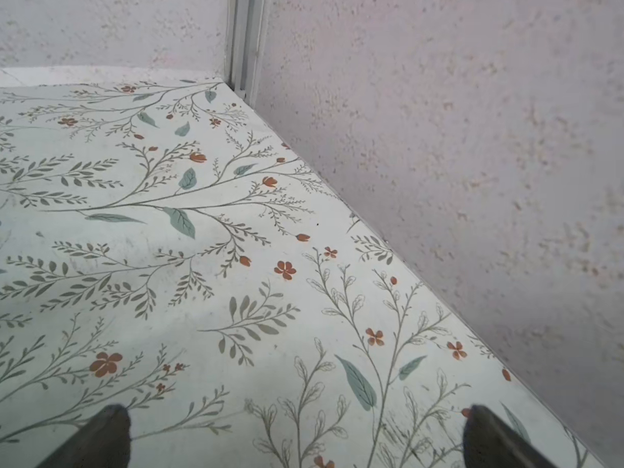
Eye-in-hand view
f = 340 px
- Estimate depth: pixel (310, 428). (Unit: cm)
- Looks like 18.9 cm.
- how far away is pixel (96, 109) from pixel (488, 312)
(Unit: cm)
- I get 43.1 cm.
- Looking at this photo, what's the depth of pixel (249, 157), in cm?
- That's 35.6 cm.
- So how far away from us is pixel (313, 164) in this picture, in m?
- 0.457 m, roughly.
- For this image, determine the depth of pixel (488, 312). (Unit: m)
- The camera is 0.319 m from pixel (488, 312).
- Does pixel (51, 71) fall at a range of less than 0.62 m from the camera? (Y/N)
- Y
